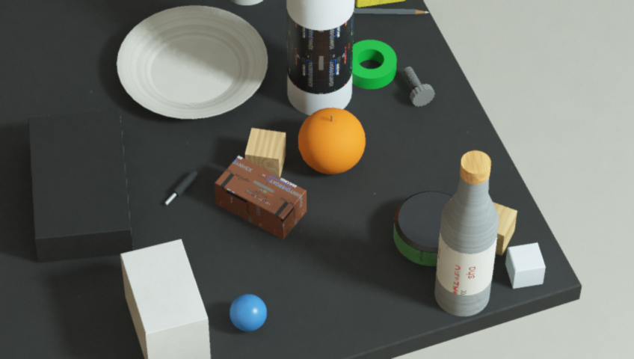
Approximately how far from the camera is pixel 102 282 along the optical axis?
225.4 centimetres

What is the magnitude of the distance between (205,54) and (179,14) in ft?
0.21

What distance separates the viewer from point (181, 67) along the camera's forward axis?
244.3cm

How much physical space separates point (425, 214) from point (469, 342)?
1.08 meters

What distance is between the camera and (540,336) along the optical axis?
3332 millimetres

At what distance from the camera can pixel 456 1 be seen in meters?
3.79

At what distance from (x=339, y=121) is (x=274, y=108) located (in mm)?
129

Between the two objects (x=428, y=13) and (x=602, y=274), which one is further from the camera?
(x=602, y=274)

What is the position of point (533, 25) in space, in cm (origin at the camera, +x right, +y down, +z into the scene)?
(39.6, -28.1, 375.1)

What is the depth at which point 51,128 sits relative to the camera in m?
2.33

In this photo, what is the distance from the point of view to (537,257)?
223.6 centimetres

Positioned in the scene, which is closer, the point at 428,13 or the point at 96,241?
the point at 96,241

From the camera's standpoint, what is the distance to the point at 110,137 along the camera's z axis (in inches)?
91.42

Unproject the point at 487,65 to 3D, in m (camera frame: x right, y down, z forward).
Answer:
(0.306, -0.205, 3.691)

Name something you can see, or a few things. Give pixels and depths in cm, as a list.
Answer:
- cube (267, 149): 232.1 cm
- ball (248, 313): 218.7 cm

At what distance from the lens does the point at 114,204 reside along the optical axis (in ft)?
7.43

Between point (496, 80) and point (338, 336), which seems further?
point (496, 80)

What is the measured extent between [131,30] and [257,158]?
27.8cm
